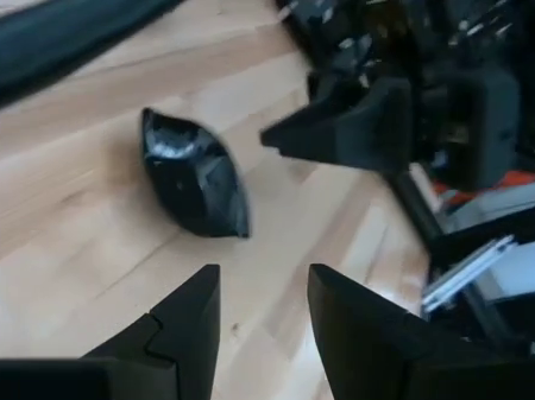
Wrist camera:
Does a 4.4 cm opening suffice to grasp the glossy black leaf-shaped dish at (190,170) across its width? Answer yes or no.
No.
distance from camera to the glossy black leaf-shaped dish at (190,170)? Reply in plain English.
From the look of it, the glossy black leaf-shaped dish at (190,170) is 23.6 cm from the camera.
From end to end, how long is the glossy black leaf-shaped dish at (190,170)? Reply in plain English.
The real-world length of the glossy black leaf-shaped dish at (190,170) comes to approximately 8.4 cm.
